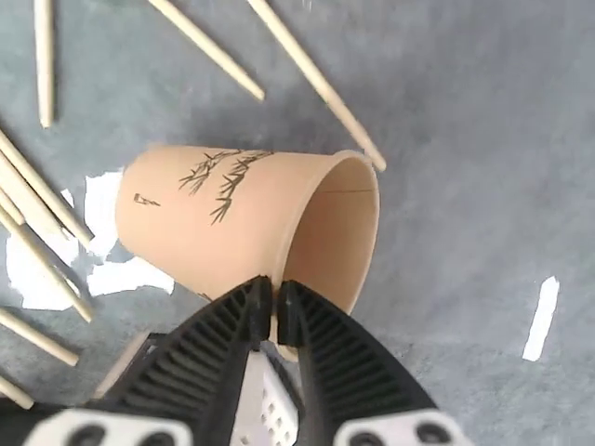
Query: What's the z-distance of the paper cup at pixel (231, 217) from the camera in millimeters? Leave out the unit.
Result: 144
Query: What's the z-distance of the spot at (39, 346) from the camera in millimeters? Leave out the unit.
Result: 236
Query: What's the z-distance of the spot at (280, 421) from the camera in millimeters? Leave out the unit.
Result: 244
